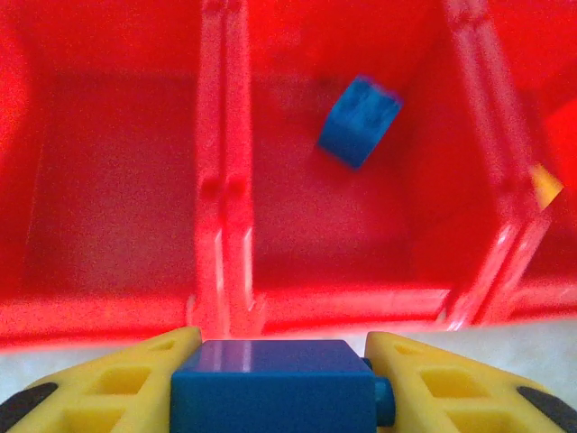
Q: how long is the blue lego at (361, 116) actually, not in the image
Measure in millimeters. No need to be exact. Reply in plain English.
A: Roughly 46mm at its longest.
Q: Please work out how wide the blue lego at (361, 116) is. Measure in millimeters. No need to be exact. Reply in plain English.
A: About 31mm.
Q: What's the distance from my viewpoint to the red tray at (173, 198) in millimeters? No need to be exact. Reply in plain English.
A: Depth: 209mm.
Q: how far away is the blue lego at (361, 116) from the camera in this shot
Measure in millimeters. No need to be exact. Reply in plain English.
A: Roughly 195mm.
